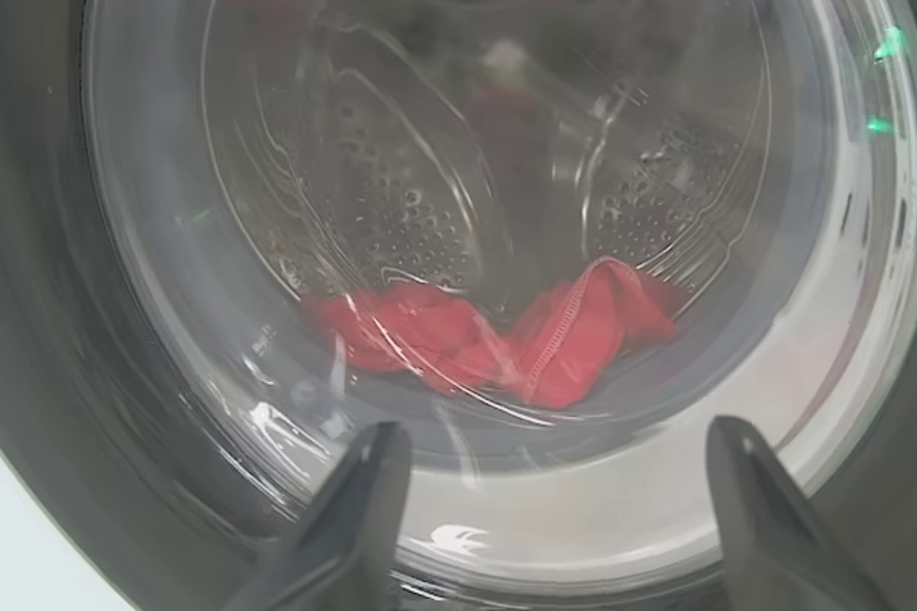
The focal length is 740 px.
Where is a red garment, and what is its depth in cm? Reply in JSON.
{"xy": [410, 326], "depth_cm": 43.2}
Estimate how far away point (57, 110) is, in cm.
30.0
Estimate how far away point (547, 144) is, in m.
0.39
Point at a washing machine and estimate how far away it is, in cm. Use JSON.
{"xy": [538, 119], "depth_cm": 37.9}
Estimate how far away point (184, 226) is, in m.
0.35
